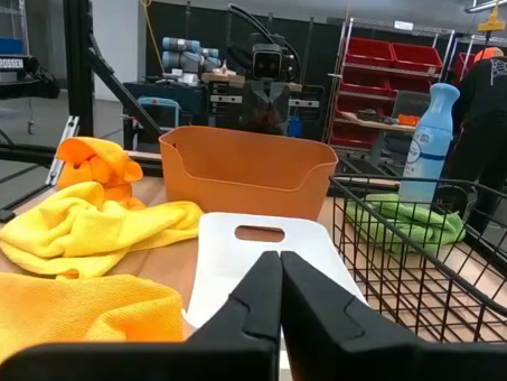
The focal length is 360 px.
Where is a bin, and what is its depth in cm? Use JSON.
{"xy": [249, 173], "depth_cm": 67.9}
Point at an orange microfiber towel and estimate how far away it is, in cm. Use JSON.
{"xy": [96, 160], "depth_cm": 55.6}
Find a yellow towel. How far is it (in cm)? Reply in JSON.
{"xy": [69, 239], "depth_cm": 39.8}
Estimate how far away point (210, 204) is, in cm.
54.1
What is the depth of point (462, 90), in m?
2.488
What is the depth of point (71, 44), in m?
0.664
